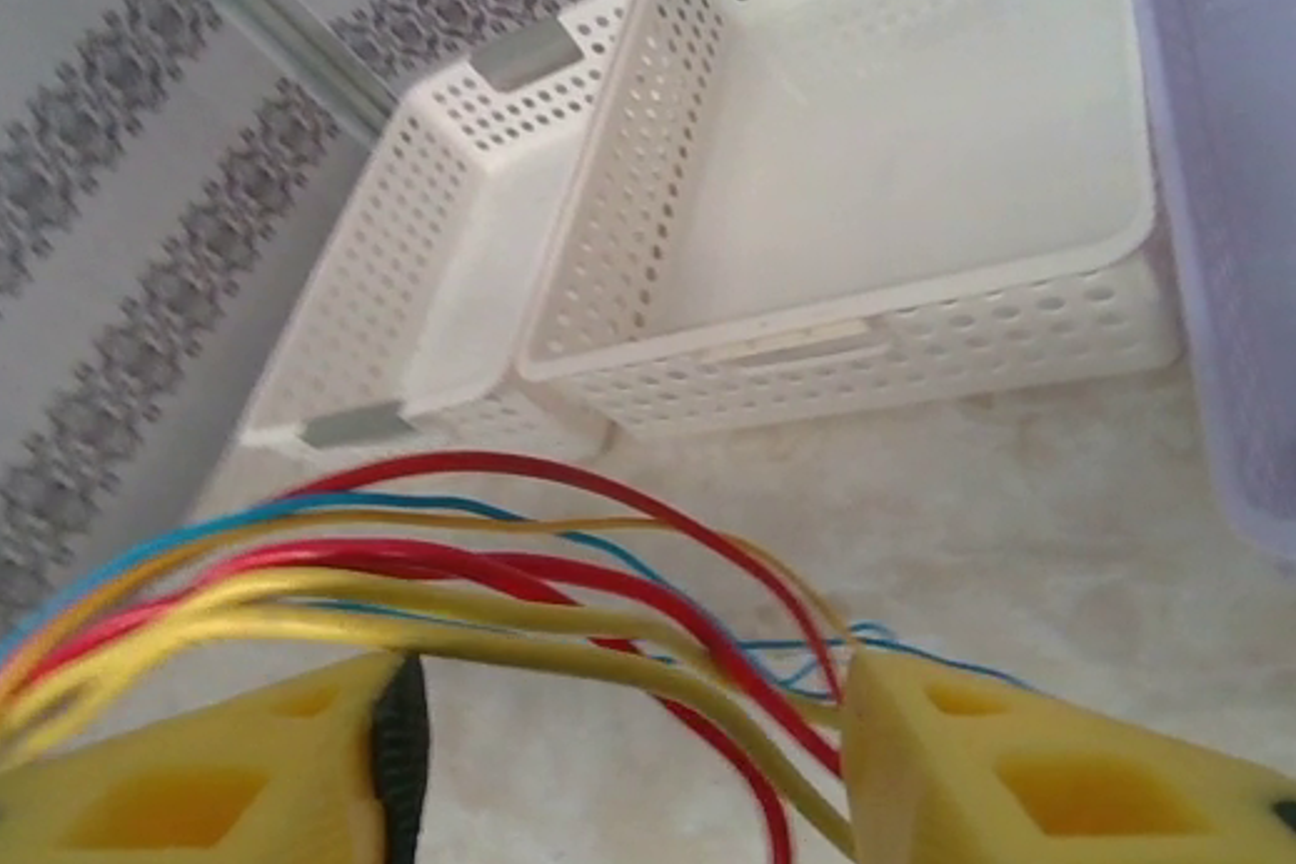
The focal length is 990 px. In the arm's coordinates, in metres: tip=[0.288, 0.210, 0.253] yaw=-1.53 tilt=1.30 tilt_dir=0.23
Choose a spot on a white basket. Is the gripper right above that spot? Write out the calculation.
White basket: pixel (862, 188)
Going straight down, the gripper lands: below the image
Gap right in the image ≈ -0.017 m
Gap up in the image ≈ 0.347 m
Image right, in the arm's axes = (cos(yaw), sin(yaw)) = (cos(-1.53), sin(-1.53)) = (0.041, -0.999)
Image up, in the arm's axes = (-sin(yaw), cos(yaw)) = (0.999, 0.041)
Move = gap right × image right + gap up × image up = -0.017 × (0.041, -0.999) + 0.347 × (0.999, 0.041) = (0.346, 0.031) m
Target = tip + move = (0.288, 0.210) + (0.346, 0.031) = (0.634, 0.241) m
Length of the move = √(0.346² + 0.031²) = 0.347 m
Lined up (within 0.02 m)? 0.347 ≥ 0.02, so no
